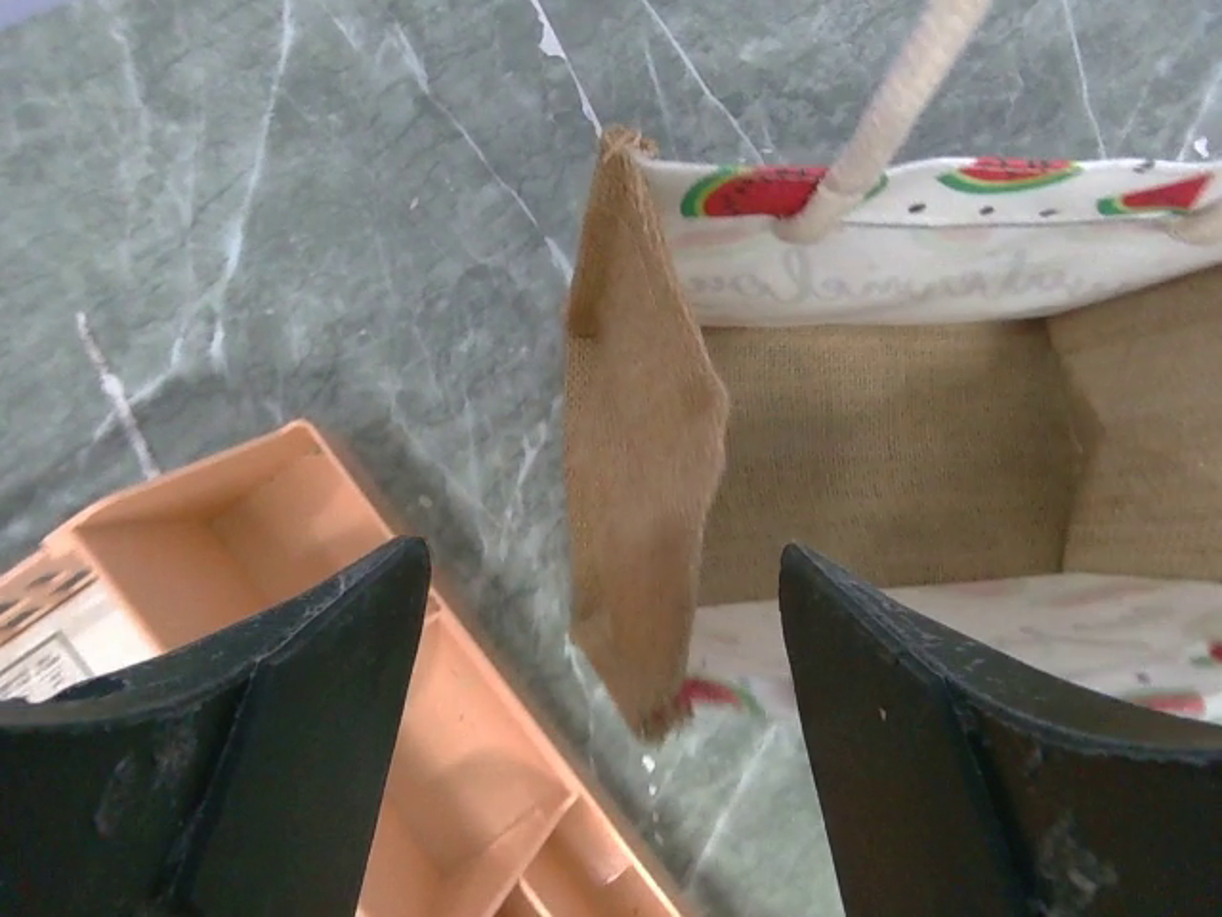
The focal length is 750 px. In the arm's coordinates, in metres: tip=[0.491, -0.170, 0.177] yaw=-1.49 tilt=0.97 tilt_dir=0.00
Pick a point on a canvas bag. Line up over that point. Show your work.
Canvas bag: pixel (940, 371)
Where the gripper would land: (575, 548)
Offset right in the image ≈ 0.161 m
Offset up in the image ≈ 0.076 m
Image right, in the arm's axes = (cos(yaw), sin(yaw)) = (cos(-1.49), sin(-1.49)) = (0.081, -0.997)
Image up, in the arm's axes = (-sin(yaw), cos(yaw)) = (0.997, 0.081)
Move = offset right × image right + offset up × image up = 0.161 × (0.081, -0.997) + 0.076 × (0.997, 0.081) = (0.089, -0.154) m
Goal = tip + move = (0.491, -0.170) + (0.089, -0.154) = (0.580, -0.324) m
Distance to move = √(0.089² + (-0.154)²) = 0.178 m
Lined up before the move (within 0.02 m)? 0.178 ≥ 0.02, so no
